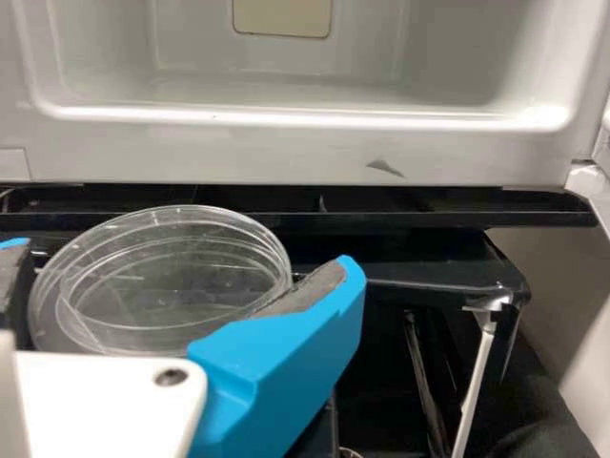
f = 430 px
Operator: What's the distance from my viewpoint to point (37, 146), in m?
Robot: about 0.202 metres
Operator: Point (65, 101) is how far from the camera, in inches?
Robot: about 8.1 inches
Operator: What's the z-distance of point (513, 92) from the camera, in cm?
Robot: about 27.8 centimetres
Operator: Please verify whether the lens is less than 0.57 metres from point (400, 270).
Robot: yes
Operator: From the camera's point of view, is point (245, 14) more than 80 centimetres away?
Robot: no
